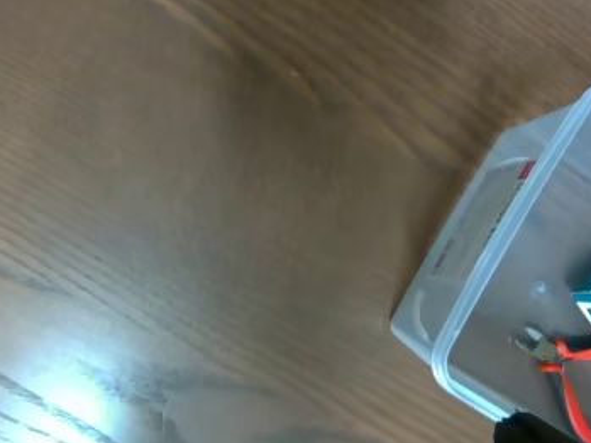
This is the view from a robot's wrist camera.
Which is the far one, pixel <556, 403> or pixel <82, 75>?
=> Pixel <556, 403>
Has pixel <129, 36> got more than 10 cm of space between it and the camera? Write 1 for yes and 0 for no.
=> 1
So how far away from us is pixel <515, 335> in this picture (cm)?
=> 39.0 cm
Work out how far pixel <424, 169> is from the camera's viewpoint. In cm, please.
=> 37.5 cm
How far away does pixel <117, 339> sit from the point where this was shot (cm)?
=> 33.5 cm
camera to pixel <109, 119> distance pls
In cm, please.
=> 33.3 cm
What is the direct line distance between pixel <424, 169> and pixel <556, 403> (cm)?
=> 19.4 cm
